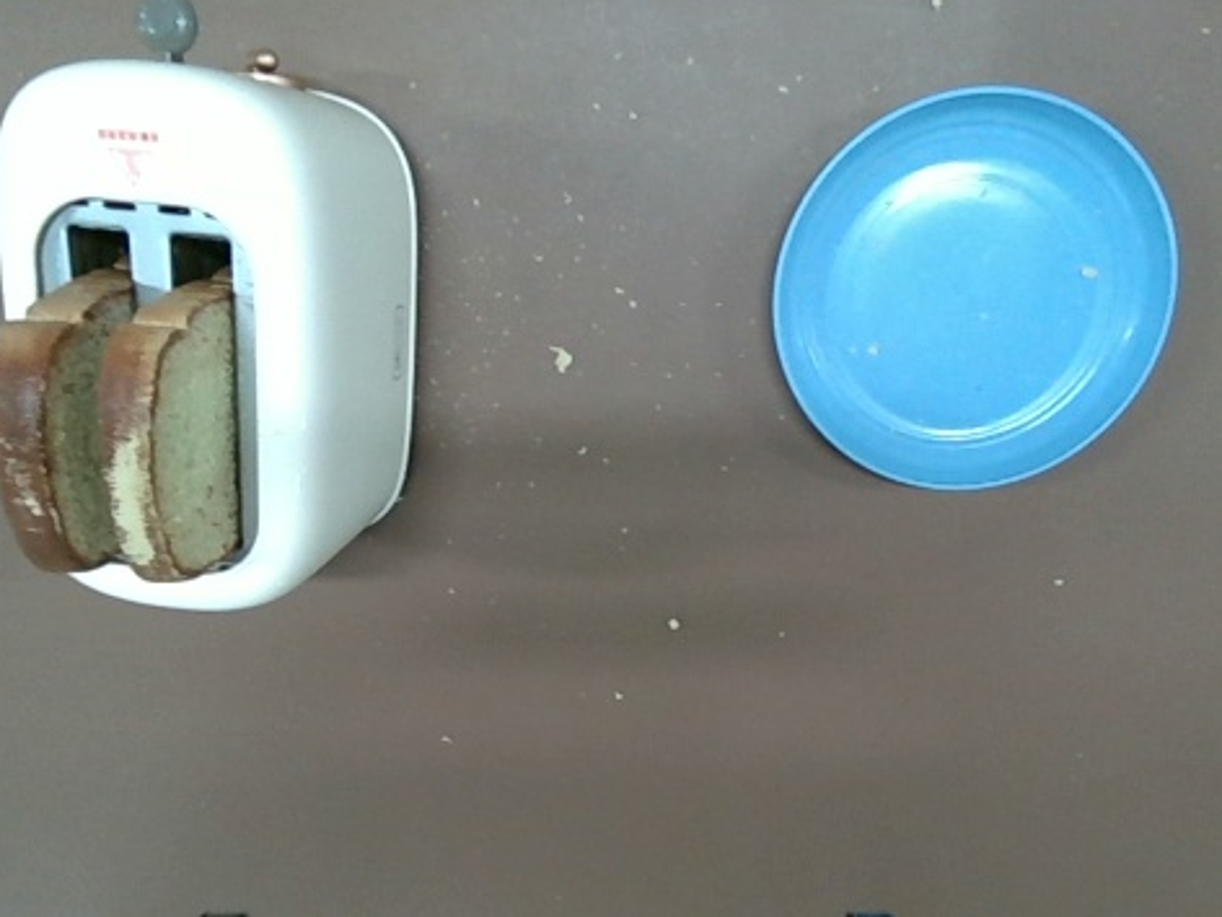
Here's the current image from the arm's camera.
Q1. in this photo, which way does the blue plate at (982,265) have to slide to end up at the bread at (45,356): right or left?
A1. Left

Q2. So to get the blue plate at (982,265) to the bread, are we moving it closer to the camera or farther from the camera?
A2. Closer

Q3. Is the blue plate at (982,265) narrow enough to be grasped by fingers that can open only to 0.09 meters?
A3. No

